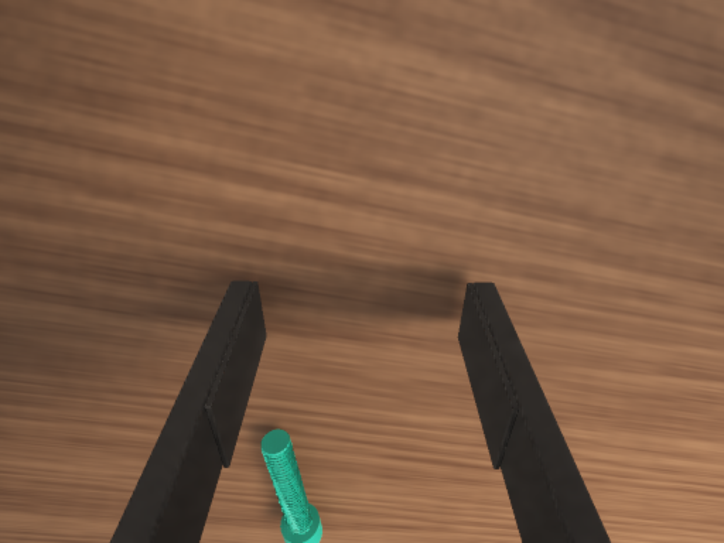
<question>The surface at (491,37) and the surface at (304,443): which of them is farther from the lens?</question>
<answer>The surface at (304,443).</answer>
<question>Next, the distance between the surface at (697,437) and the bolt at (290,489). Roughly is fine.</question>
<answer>15 centimetres.</answer>
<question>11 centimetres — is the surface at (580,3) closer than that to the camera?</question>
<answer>Yes.</answer>
